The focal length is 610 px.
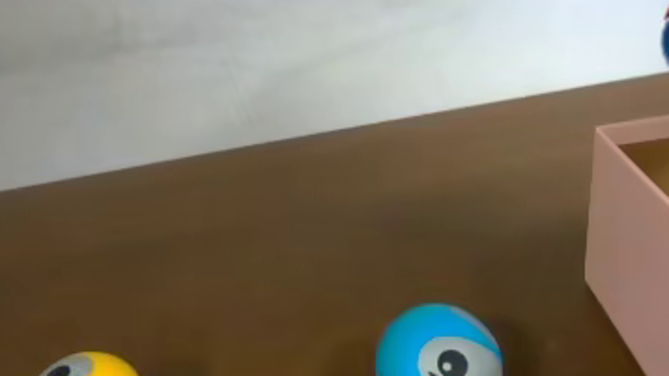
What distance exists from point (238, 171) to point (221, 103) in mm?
73

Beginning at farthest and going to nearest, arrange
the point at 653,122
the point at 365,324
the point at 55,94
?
the point at 55,94 > the point at 365,324 > the point at 653,122

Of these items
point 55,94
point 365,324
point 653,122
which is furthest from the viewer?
point 55,94

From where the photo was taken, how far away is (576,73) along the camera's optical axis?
611 mm

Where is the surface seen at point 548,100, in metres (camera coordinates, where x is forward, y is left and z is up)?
(0.604, -0.213, 0.087)

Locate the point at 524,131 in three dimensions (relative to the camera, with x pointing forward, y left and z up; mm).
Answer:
(552, -173, 50)

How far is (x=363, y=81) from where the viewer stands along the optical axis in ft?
1.970

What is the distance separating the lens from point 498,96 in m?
0.617

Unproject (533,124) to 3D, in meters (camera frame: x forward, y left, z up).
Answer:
(0.560, -0.184, 0.058)

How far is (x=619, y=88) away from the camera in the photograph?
0.599 m

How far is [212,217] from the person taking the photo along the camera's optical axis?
1.664ft

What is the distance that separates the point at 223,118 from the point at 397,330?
1.251 feet

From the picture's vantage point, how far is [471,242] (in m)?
0.419

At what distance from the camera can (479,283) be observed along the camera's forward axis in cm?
38.0

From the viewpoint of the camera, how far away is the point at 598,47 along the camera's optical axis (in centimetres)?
60.0

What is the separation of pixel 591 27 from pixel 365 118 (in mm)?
236

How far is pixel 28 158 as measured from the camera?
61.2 cm

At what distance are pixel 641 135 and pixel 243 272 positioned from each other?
269 millimetres

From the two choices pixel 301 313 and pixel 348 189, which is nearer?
pixel 301 313

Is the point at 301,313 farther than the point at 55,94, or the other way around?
the point at 55,94

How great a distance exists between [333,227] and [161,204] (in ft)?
0.562

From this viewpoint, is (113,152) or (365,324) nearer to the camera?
(365,324)

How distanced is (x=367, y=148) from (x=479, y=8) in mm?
168
